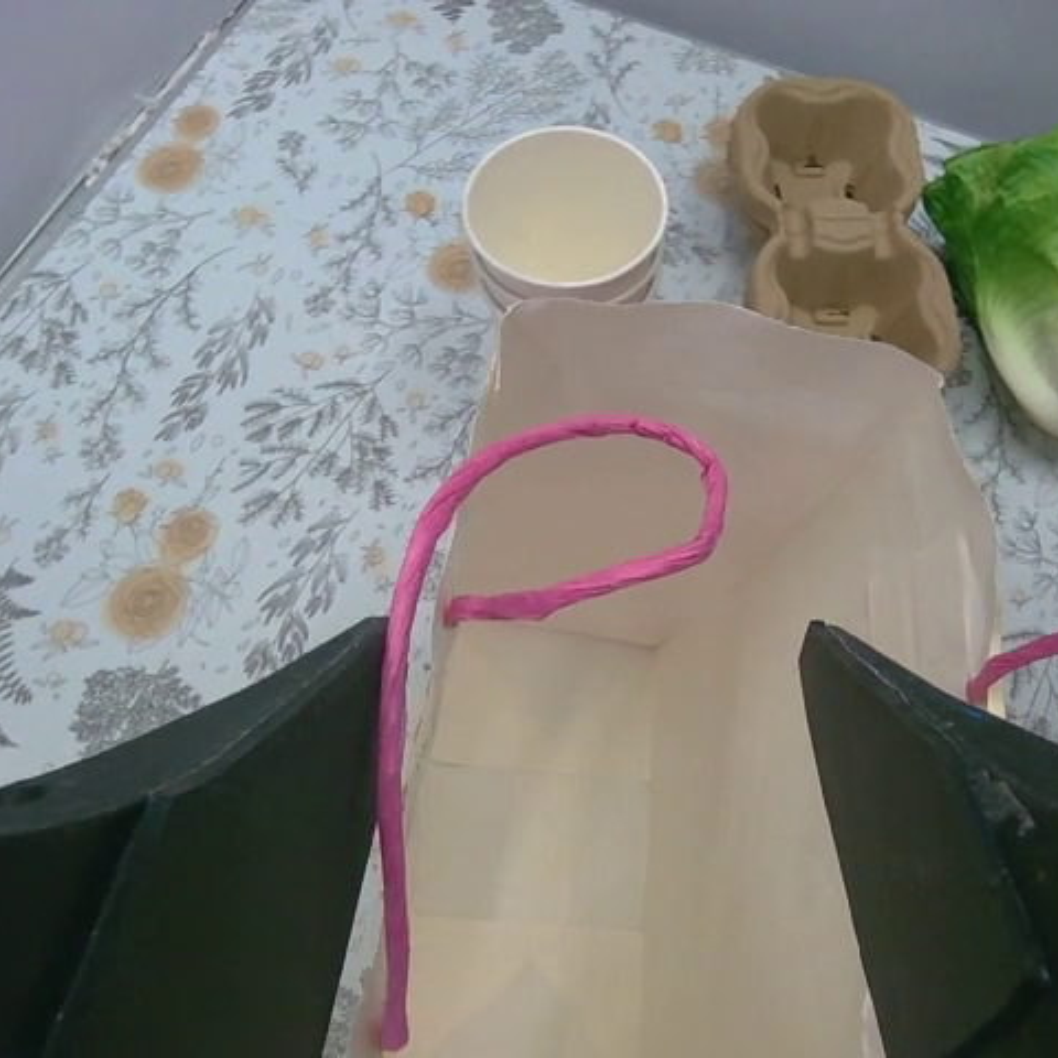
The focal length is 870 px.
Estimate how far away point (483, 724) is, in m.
0.422
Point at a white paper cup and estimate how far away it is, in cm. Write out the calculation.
Position in the image: (567, 203)
Edges: (463, 216), (666, 212)
Size in pixels = sqrt((666 - 463)^2 + (216 - 212)^2) = 203 px
Physical size ≈ 8.7 cm
Depth = focal length * physical size / size in pixels = 870 * 8.7 / 203 = 37.3 cm
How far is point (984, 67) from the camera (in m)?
0.586
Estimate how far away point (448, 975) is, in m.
0.374
